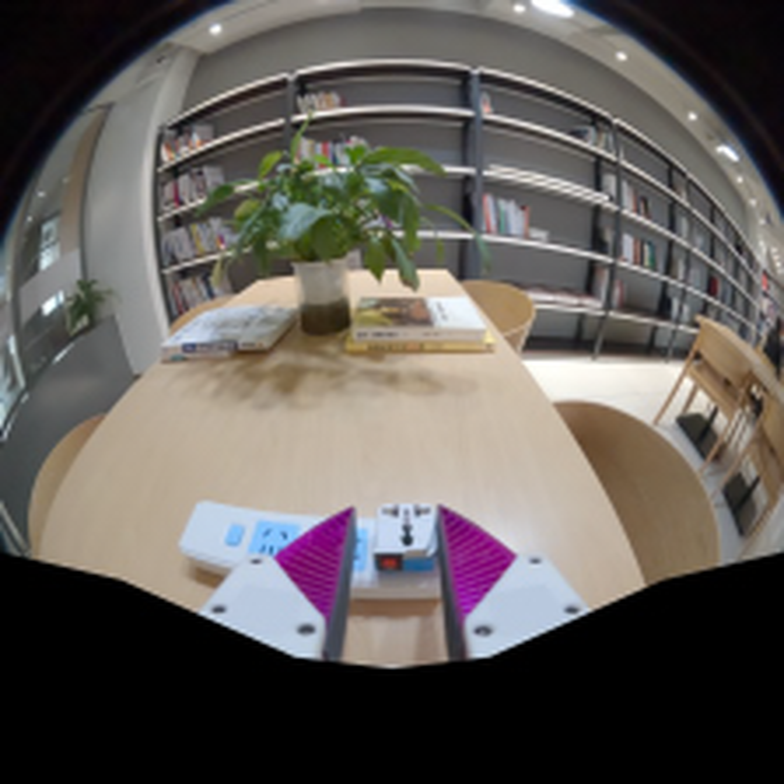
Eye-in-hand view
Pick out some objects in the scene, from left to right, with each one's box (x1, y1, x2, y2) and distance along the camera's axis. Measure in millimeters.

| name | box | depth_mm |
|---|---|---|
| book | [161, 304, 298, 360] | 500 |
| white power strip | [178, 500, 441, 598] | 173 |
| green potted plant | [200, 122, 486, 336] | 320 |
| book | [200, 164, 224, 196] | 1357 |
| book | [350, 298, 486, 343] | 487 |
| wooden chair | [462, 280, 536, 354] | 861 |

